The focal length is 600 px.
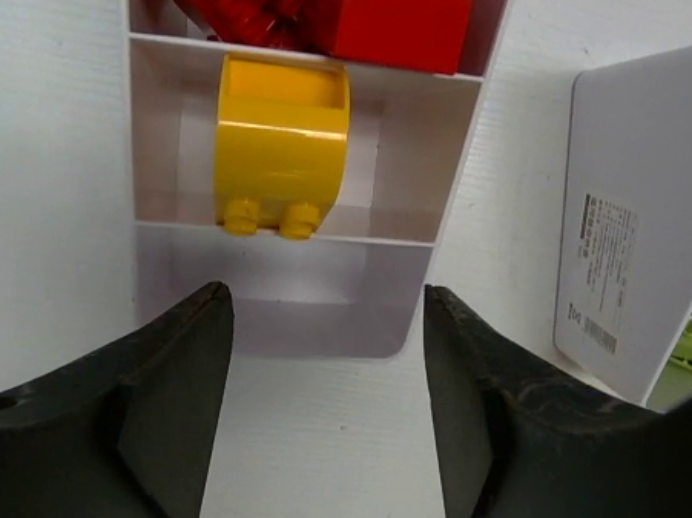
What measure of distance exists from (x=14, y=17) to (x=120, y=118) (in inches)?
2.24

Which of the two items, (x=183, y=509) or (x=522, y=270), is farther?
(x=522, y=270)

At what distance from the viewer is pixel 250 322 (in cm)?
24.3

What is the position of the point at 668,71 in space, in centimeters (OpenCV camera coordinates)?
(11.9, -7.0, 21.8)

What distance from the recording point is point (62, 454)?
64mm

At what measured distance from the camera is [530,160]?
0.943ft

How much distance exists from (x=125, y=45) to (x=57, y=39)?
0.407 ft

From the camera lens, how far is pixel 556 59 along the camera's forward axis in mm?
280

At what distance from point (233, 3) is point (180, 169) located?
11.4cm

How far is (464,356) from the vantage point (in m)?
0.10

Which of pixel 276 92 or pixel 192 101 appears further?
pixel 192 101

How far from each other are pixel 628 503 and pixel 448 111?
15.2 centimetres

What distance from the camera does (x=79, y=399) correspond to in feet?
0.26

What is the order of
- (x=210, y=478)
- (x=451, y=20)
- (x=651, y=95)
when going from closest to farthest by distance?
(x=451, y=20)
(x=651, y=95)
(x=210, y=478)

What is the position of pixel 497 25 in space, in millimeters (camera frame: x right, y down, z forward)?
(39, -61, 152)

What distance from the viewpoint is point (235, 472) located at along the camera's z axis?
0.29 meters

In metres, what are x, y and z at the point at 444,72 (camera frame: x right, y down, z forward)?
(0.024, -0.046, 0.147)

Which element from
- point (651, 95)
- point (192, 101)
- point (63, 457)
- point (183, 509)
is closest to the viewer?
point (63, 457)

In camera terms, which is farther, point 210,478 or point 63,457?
point 210,478

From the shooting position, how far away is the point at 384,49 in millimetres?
141

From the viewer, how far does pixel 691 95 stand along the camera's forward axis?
0.675 ft

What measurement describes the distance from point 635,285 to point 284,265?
0.15m

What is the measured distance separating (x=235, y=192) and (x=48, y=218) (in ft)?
0.47
